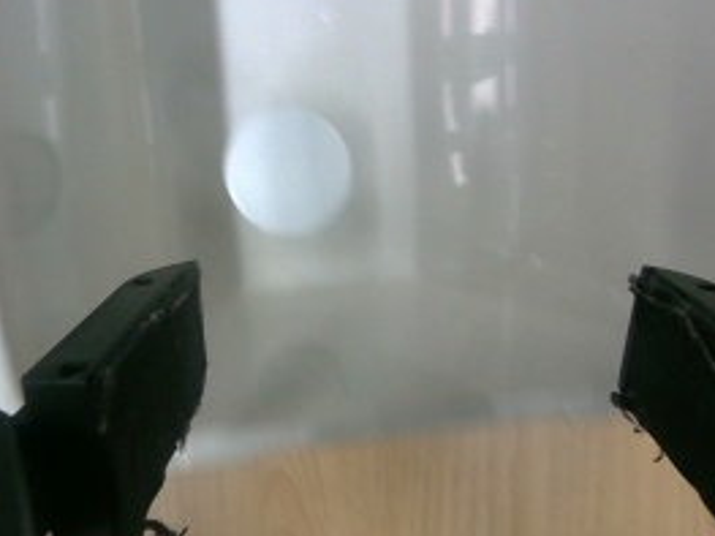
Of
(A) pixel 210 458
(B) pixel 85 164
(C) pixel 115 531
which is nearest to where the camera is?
(C) pixel 115 531

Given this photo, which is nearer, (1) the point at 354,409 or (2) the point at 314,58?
(2) the point at 314,58

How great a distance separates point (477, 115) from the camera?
0.25 m

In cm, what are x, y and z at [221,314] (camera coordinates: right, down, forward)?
(-5.8, 2.0, 25.1)

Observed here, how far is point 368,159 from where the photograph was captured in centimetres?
24.9

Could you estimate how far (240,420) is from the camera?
0.26 metres

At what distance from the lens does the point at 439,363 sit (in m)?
0.27

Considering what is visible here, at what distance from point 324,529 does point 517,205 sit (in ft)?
0.57

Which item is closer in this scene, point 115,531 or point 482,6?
point 115,531

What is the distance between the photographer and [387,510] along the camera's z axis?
0.915 feet

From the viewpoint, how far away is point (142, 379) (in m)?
0.08

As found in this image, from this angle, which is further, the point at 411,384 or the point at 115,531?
the point at 411,384

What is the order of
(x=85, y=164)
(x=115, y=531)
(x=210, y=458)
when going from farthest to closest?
(x=210, y=458) → (x=85, y=164) → (x=115, y=531)

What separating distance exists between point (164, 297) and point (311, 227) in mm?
165

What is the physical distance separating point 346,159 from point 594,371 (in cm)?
15.4

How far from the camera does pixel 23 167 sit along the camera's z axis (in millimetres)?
230

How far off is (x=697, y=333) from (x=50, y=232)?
0.23 metres

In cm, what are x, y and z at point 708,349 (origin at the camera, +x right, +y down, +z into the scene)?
(4.8, 1.1, 8.1)

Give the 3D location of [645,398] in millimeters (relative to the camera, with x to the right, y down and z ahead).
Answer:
(47, 21, 96)

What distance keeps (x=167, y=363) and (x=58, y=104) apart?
0.607ft

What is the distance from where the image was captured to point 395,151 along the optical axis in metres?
0.25

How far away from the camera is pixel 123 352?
72 mm

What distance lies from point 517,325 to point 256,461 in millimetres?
134
